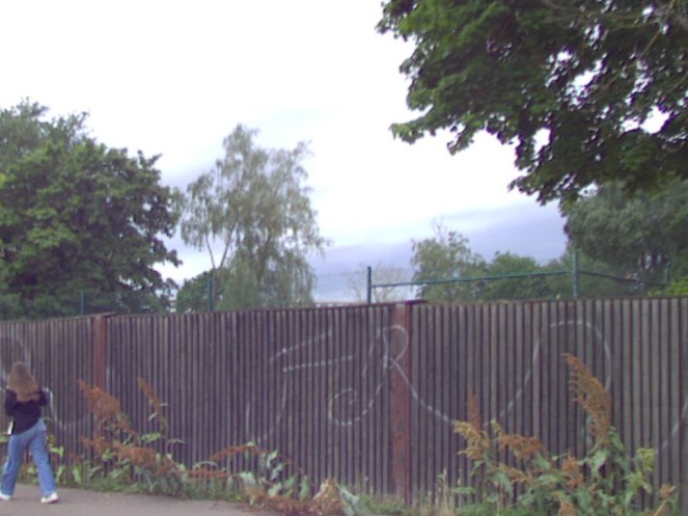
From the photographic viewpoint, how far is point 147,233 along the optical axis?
73279 mm

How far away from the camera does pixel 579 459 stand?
344 inches

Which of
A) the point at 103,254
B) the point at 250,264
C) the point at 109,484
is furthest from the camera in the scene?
the point at 250,264

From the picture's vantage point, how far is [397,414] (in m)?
10.7

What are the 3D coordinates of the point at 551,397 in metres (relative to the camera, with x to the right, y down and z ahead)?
(1.89, 1.27, 10.02)

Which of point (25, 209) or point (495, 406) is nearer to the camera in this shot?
point (495, 406)

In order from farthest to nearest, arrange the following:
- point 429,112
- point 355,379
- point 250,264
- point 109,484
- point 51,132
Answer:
1. point 250,264
2. point 51,132
3. point 429,112
4. point 109,484
5. point 355,379

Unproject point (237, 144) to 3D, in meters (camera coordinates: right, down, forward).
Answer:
(-8.24, -8.31, 79.11)

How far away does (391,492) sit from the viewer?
10602 mm

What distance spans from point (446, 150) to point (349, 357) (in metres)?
7.25

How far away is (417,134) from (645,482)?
8.62m

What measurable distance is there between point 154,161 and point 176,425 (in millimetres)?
58197

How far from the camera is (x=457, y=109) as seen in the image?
16853 millimetres

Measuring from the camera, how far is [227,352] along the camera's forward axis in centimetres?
1163

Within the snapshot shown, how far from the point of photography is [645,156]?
1655 centimetres

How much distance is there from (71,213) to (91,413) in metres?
52.8

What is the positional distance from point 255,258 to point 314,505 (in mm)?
69155

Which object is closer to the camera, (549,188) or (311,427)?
(311,427)

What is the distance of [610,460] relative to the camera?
30.7 feet

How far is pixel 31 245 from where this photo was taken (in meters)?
61.0

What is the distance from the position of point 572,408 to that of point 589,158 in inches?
341

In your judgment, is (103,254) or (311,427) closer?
(311,427)

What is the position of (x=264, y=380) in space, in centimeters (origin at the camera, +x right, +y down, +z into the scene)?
(-89, 131, 1139)
